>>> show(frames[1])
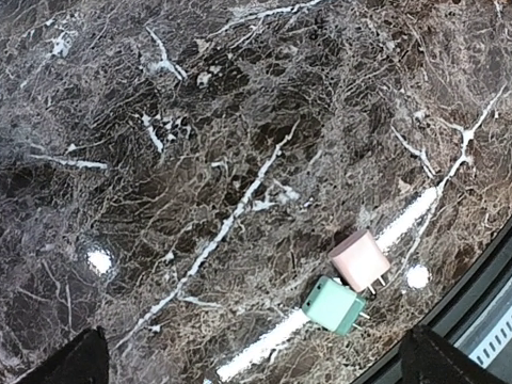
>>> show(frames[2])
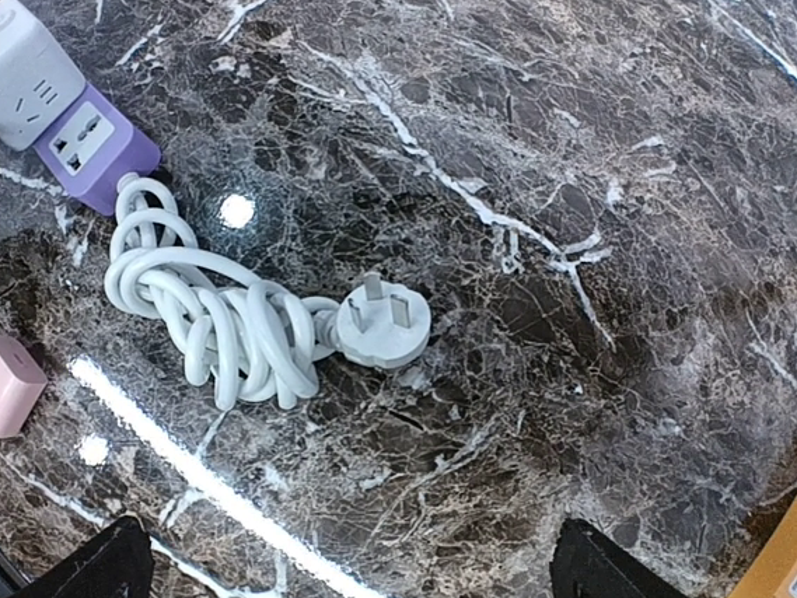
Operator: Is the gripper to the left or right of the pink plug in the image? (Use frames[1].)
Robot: Left.
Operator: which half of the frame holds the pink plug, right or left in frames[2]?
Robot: Left.
